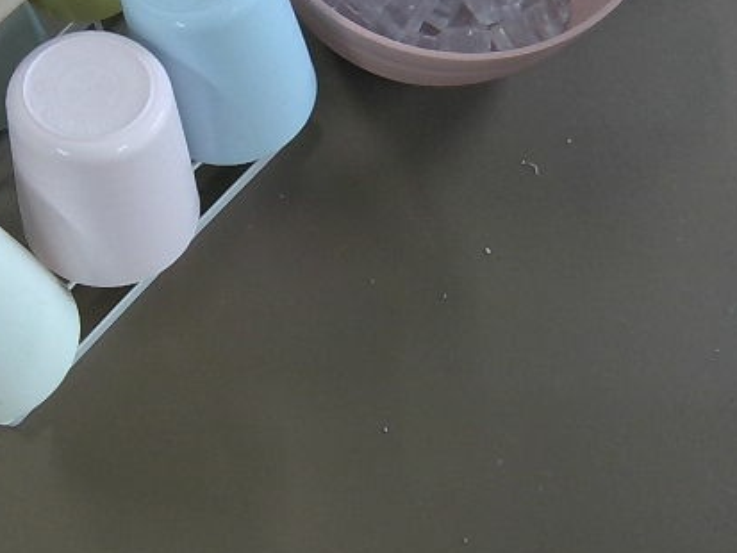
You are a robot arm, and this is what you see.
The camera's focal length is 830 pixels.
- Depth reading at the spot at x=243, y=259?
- ~43.4 cm
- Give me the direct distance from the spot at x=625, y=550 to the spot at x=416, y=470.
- ~11.1 cm
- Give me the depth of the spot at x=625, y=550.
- ~42.6 cm
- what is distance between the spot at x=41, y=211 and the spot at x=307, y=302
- ~16.7 cm
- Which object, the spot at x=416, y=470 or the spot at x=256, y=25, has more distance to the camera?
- the spot at x=416, y=470
